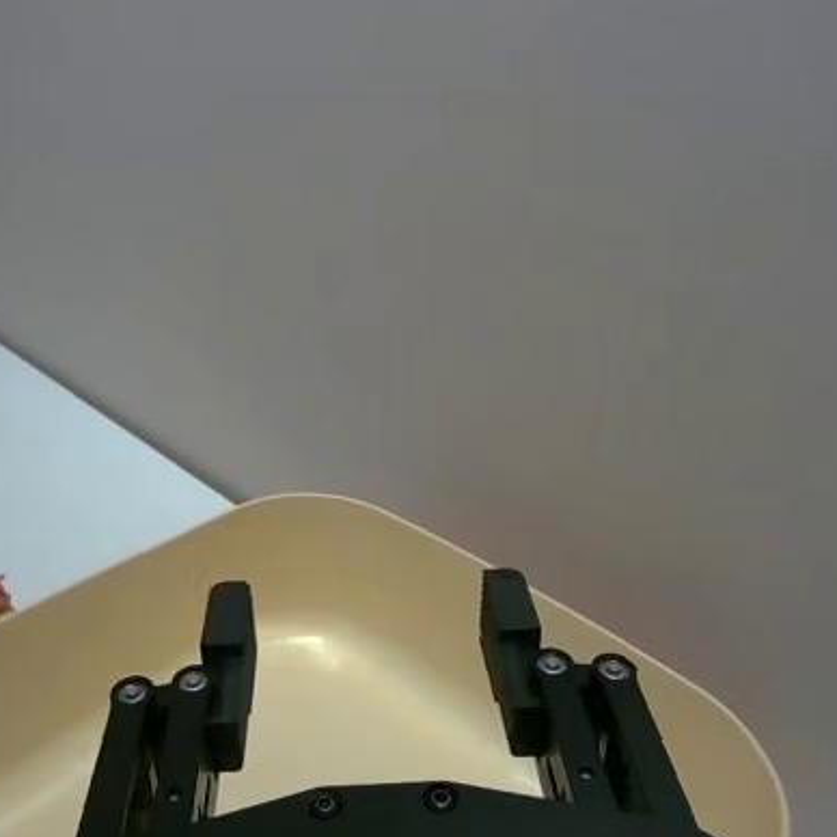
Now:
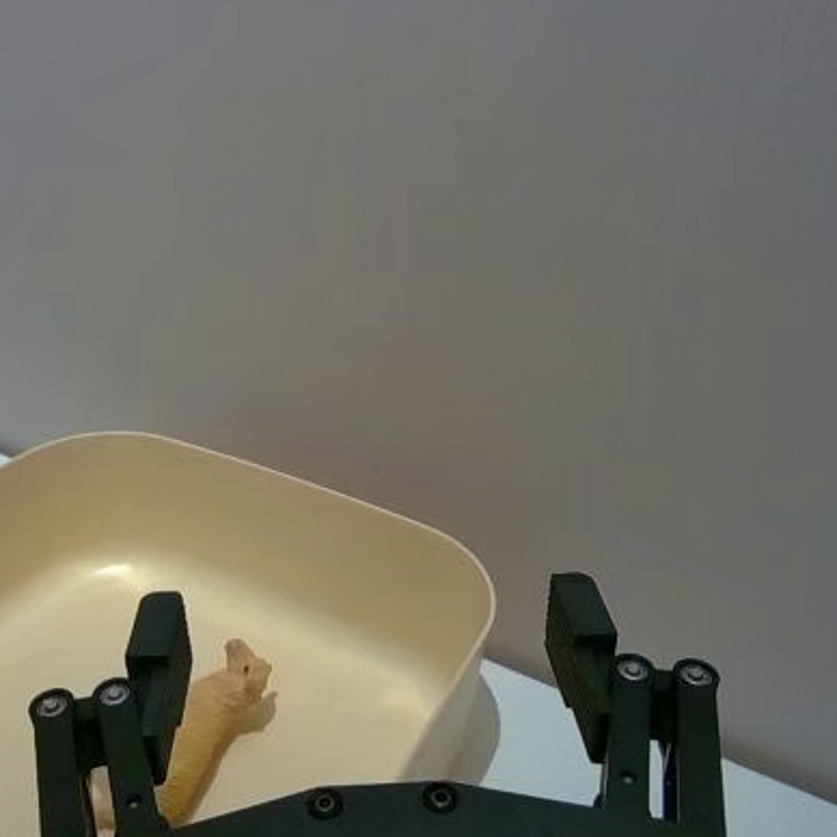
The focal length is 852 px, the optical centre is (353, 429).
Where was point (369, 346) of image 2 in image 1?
[654, 452]
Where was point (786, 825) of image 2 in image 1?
out of view
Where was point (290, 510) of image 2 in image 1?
hidden
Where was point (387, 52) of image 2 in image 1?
[754, 112]
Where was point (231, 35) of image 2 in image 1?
[548, 72]
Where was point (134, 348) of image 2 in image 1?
[362, 399]
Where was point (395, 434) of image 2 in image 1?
[666, 557]
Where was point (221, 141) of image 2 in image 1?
[510, 191]
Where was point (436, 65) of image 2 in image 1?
[822, 135]
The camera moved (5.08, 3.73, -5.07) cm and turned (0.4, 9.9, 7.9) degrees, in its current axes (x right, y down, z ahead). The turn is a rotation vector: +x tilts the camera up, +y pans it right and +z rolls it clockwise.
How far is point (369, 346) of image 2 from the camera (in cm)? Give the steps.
Same point in image 1: (654, 452)
Lens distortion: small
Without the rotation = (654, 452) rotated by (-0.4, -9.9, -7.9) degrees = (498, 427)
Disparity in x = 498 − 369 = 129 px
Pixels from centre = 498 − 353 = 145 px
Depth = (focal length × move right − pixels from centre × move ahead) ÷ disparity = (852 × 5.08 − 145 × (-5.07)) ÷ 129 = (4328.16 − (-735.15)) ÷ 129 = 5063.31 ÷ 129 = 39.3 cm
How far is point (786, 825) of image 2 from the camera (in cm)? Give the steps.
Same point in image 1: out of view, so can't triangulate
Depth ≈ 34.8 cm
